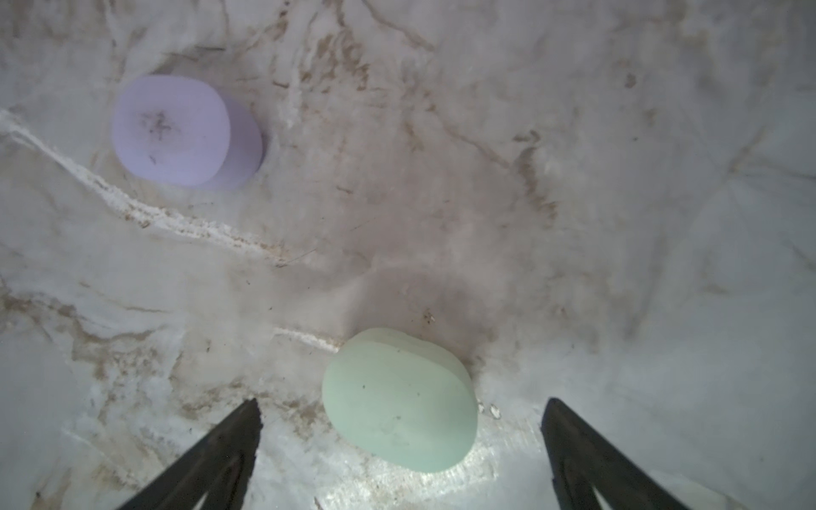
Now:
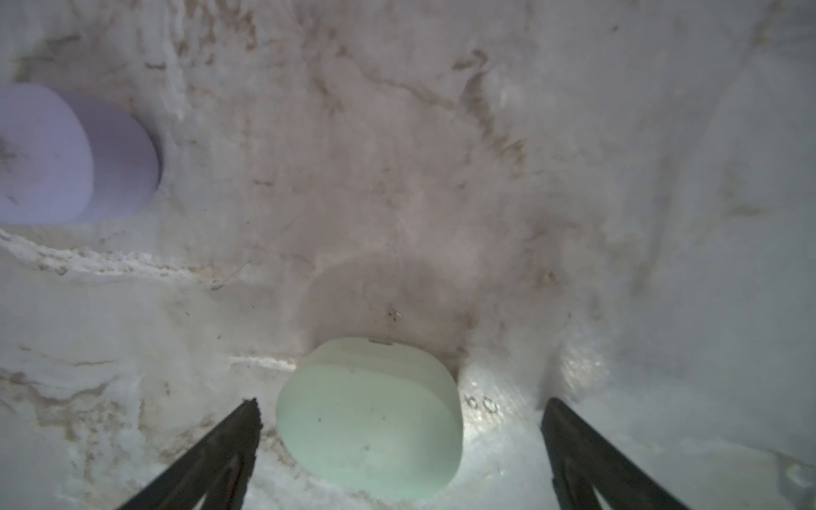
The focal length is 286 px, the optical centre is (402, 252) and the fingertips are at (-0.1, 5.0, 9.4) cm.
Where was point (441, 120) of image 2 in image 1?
[497, 174]
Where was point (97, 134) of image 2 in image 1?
[234, 127]
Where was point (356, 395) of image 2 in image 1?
[395, 372]
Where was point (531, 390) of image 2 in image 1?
[531, 404]
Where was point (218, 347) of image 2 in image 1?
[267, 317]
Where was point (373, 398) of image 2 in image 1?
[410, 377]
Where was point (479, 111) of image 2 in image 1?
[527, 174]
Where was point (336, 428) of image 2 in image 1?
[373, 397]
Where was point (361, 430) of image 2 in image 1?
[396, 403]
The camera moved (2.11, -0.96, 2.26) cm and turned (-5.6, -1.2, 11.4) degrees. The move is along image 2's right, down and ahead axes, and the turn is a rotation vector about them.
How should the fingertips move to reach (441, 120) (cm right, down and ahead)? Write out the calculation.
In image 1: (497, 174)
Lens distortion: small
With the camera's turn undone = (497, 174) rotated by (5.6, 1.2, -11.4) degrees = (486, 124)
Shift in x = 486 - 441 = 45 px
Pixels from centre = 486 - 402 = 84 px
Depth = (focal length × move right - pixels from centre × move ahead) / shift = (286 × 2.11 - 84 × 2.26) / 45 = (603.46 - 189.84) / 45 = 413.62 / 45 = 9.2 cm
Right of the camera ≈ 1.3 cm
Down from the camera ≈ -4.0 cm
From the fingertips = (right, down, depth) - fingertips = (1.3, -4.0, 9.2) - (-0.1, 5.0, 9.4) = (1.4, -9.0, -0.2) cm
Between the fingers? no
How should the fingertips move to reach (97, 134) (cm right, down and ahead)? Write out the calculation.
In image 1: (234, 127)
Lens distortion: small
With the camera's turn undone = (234, 127) rotated by (5.6, 1.2, -11.4) degrees = (210, 131)
Shift in x = 210 - 97 = 113 px
Pixels from centre = 210 - 402 = -192 px
Depth = (focal length × move right - pixels from centre × move ahead) / shift = (286 × 2.11 - (-192) × 2.26) / 113 = (603.46 - (-433.92)) / 113 = 1037.38 / 113 = 9.2 cm
Right of the camera ≈ -9.8 cm
Down from the camera ≈ -3.6 cm
From the fingertips = (right, down, depth) - fingertips = (-9.8, -3.6, 9.2) - (-0.1, 5.0, 9.4) = (-9.7, -8.6, -0.2) cm
Between the fingers? no
